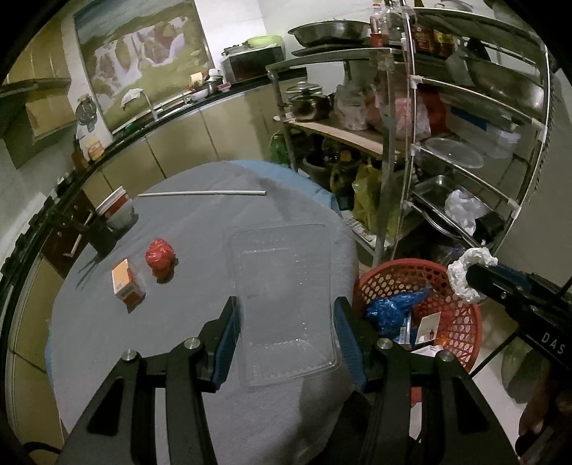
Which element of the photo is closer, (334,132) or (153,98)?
(334,132)

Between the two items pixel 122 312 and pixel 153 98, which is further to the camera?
pixel 153 98

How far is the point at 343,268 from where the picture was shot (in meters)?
0.302

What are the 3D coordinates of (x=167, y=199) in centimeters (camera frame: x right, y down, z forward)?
(-35.6, -13.9, 58.7)

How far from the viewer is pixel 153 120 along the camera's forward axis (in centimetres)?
143.4

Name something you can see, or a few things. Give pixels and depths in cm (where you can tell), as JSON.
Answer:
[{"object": "grey table", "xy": [200, 229], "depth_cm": 44.2}, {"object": "blue bag", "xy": [391, 308], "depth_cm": 33.1}, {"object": "clear tray", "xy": [282, 297]}]

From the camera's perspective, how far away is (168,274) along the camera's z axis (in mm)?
370

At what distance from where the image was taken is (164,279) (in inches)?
14.29

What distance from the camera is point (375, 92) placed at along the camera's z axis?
0.508 meters

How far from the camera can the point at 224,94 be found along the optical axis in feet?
4.093

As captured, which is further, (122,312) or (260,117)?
(260,117)

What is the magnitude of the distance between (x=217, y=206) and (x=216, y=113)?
1211mm

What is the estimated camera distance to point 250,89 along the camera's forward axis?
128.2 cm

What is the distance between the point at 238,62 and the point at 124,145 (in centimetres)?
103.9

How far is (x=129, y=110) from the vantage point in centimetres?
129.8

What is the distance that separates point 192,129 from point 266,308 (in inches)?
61.84

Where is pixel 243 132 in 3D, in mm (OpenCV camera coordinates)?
(-310, -842, 1467)

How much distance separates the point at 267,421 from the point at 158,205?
0.618 metres
